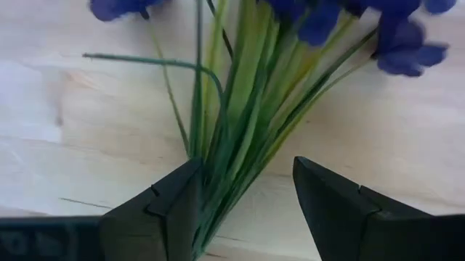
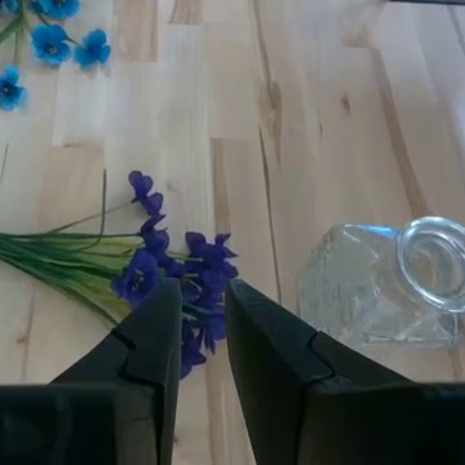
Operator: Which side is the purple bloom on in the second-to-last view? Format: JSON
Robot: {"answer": "right"}
